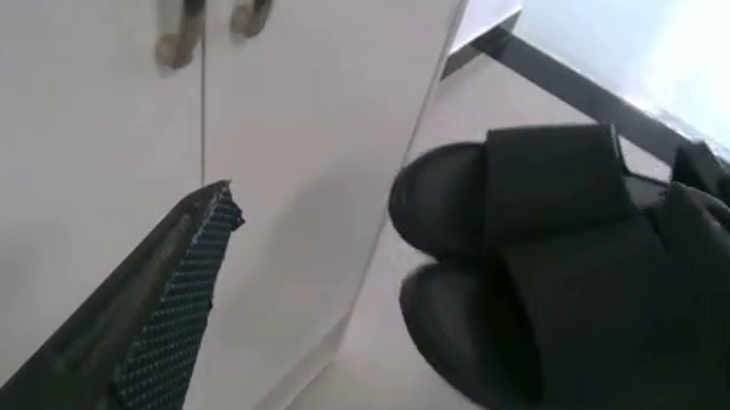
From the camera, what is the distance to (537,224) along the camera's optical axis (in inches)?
11.29

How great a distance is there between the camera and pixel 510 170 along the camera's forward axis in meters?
0.304

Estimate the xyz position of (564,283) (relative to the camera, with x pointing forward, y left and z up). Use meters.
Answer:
(0.267, -0.096, -0.038)

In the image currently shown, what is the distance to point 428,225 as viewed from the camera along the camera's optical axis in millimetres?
312

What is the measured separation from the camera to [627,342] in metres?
0.261

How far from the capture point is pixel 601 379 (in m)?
0.265

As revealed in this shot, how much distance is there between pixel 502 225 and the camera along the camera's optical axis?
292mm

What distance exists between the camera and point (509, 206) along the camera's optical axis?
0.294 meters

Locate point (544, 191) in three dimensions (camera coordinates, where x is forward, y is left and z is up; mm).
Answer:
(293, -94, 7)

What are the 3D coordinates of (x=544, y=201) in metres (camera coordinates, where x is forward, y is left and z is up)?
(0.290, -0.093, 0.002)

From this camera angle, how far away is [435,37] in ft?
1.615

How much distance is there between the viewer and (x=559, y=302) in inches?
10.45
